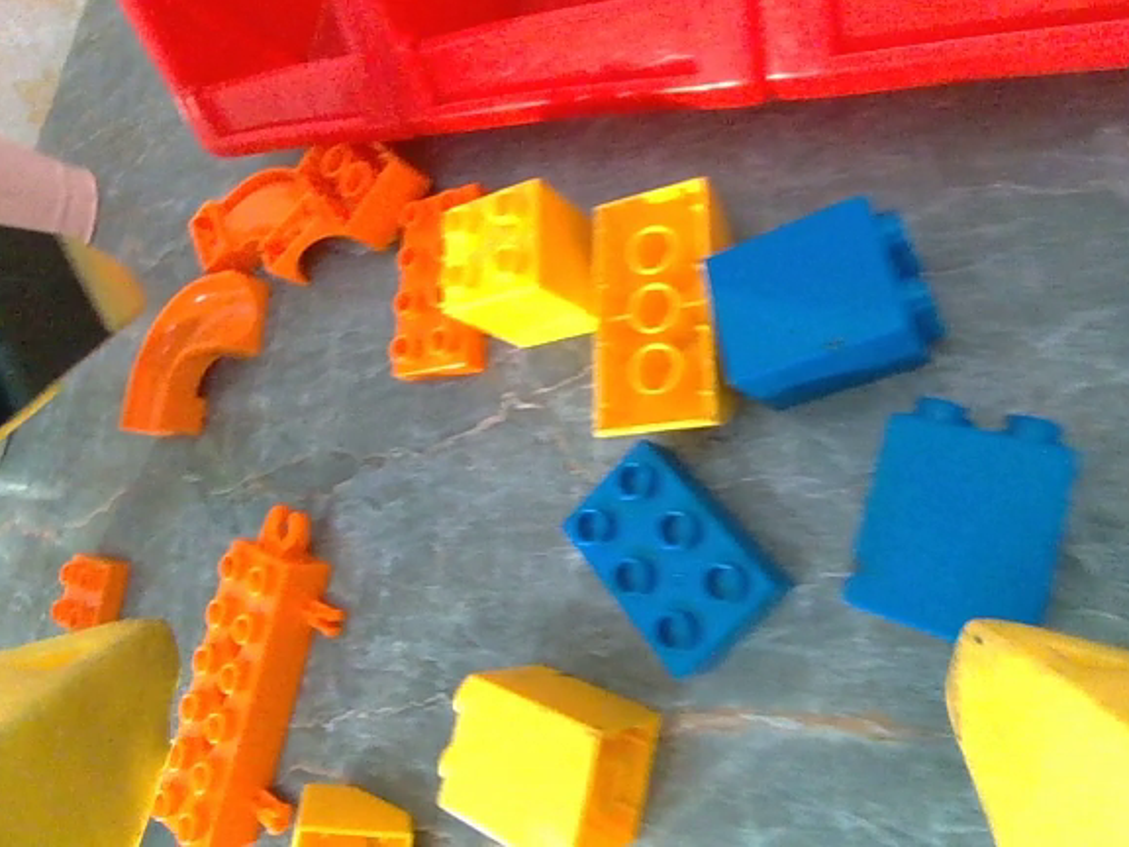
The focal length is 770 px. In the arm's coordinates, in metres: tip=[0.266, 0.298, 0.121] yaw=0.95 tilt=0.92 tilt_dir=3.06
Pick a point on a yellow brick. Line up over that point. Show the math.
Yellow brick: pixel (547, 757)
Where the gripper would land: (817, 635)
Offset right in the picture ≈ -0.054 m
Offset up in the picture ≈ -0.026 m
Picture right, in the arm's axes = (cos(yaw), sin(yaw)) = (cos(0.95), sin(0.95)) = (0.582, 0.813)
Picture up, in the arm's axes = (-sin(yaw), cos(yaw)) = (-0.813, 0.582)
Move = offset right * picture right + offset up * picture up = -0.054 * (0.582, 0.813) + (-0.026) * (-0.813, 0.582) = (-0.010, -0.059) m
New position = tip + move = (0.266, 0.298) + (-0.010, -0.059) = (0.256, 0.239) m
Distance to move = sqrt((-0.010)^2 + (-0.059)^2) = 0.060 m
Lined up before moving (within 0.02 m)? 0.060 >= 0.02, so no
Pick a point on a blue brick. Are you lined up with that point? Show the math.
Blue brick: pixel (687, 573)
Where the gripper would land: (817, 635)
Offset right in the picture ≈ -0.023 m
Offset up in the picture ≈ 0.013 m
Picture right, in the arm's axes = (cos(yaw), sin(yaw)) = (cos(0.95), sin(0.95)) = (0.582, 0.813)
Picture up, in the arm's axes = (-sin(yaw), cos(yaw)) = (-0.813, 0.582)
Move = offset right * picture right + offset up * picture up = -0.023 * (0.582, 0.813) + 0.013 * (-0.813, 0.582) = (-0.024, -0.011) m
New position = tip + move = (0.266, 0.298) + (-0.024, -0.011) = (0.242, 0.287) m
Distance to move = sqrt((-0.024)^2 + (-0.011)^2) = 0.026 m
Lined up (within 0.02 m)? 0.026 >= 0.02, so no
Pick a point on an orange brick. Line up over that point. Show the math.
Orange brick: pixel (95, 581)
Where the gripper would land: (817, 635)
Offset right in the picture ≈ -0.298 m
Offset up in the picture ≈ 0.017 m
Picture right, in the arm's axes = (cos(yaw), sin(yaw)) = (cos(0.95), sin(0.95)) = (0.582, 0.813)
Picture up, in the arm's axes = (-sin(yaw), cos(yaw)) = (-0.813, 0.582)
Move = offset right * picture right + offset up * picture up = -0.298 * (0.582, 0.813) + 0.017 * (-0.813, 0.582) = (-0.187, -0.232) m
New position = tip + move = (0.266, 0.298) + (-0.187, -0.232) = (0.079, 0.066) m
Distance to move = sqrt((-0.187)^2 + (-0.232)^2) = 0.298 m
Lined up before moving (within 0.02 m)? 0.298 >= 0.02, so no
